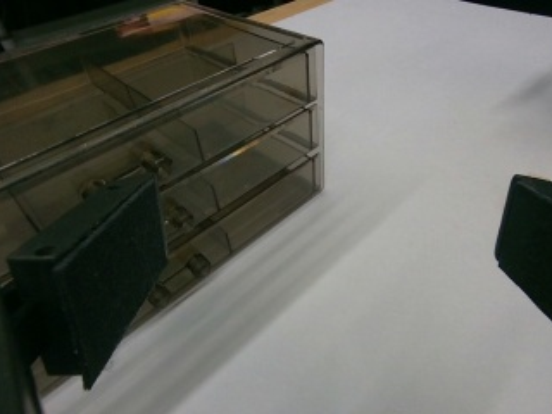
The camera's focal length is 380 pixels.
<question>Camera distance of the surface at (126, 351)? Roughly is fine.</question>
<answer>Somewhere near 0.20 m.</answer>
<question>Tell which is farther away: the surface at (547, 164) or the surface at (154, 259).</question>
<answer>The surface at (547, 164) is further.</answer>
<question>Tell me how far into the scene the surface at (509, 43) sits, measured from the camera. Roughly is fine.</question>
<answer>Close to 0.42 m.</answer>
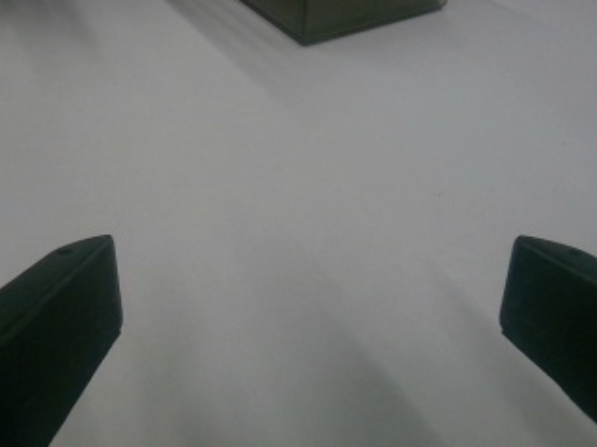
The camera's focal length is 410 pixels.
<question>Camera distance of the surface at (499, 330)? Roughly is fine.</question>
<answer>Somewhere near 0.14 m.</answer>
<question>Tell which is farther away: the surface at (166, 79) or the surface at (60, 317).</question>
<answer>The surface at (166, 79) is further.</answer>
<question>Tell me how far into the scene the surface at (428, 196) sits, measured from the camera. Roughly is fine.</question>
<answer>Close to 0.18 m.</answer>
